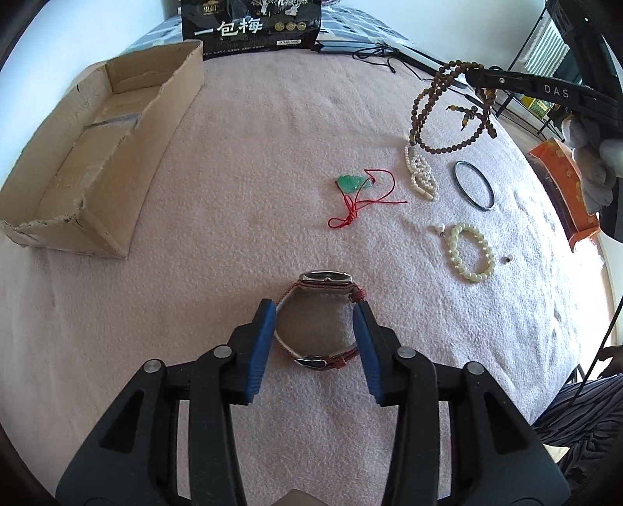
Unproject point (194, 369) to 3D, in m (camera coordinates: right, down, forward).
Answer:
(-0.039, 0.041, 0.064)

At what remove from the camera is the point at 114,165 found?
97mm

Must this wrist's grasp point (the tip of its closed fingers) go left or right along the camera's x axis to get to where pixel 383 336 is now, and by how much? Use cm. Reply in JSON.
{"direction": "right", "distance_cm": 2.8}

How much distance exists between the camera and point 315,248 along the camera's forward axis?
6.57 inches

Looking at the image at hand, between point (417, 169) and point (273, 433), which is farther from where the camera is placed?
point (417, 169)

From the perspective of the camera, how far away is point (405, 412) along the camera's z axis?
0.051 meters

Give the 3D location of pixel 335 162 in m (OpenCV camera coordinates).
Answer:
(0.021, -0.073, 0.205)

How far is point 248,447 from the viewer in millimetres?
105

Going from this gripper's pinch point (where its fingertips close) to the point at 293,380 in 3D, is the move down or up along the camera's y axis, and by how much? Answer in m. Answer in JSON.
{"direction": "down", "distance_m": 0.047}

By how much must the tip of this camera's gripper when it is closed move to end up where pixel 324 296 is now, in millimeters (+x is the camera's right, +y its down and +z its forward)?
(9, -2, 24)

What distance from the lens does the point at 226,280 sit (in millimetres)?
147

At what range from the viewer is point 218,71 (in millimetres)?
257

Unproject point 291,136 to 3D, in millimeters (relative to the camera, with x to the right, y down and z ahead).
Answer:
(-20, -103, 211)

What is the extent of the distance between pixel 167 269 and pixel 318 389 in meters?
0.126

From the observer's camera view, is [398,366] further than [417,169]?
No

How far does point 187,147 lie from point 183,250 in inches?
4.09

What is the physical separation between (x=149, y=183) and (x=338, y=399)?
0.694 ft

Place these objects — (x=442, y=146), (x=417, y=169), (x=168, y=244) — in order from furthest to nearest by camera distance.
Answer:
(x=442, y=146) > (x=417, y=169) > (x=168, y=244)

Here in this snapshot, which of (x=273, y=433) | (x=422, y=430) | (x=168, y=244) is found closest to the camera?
(x=422, y=430)

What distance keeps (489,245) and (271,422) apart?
0.253 metres

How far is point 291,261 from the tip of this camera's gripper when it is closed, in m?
0.040

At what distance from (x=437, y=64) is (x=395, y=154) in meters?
0.404

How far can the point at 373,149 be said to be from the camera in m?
0.223

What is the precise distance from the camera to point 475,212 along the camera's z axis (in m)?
0.218

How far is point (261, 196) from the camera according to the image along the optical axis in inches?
6.98

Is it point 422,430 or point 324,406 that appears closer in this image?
point 422,430

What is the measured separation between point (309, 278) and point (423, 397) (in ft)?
0.321
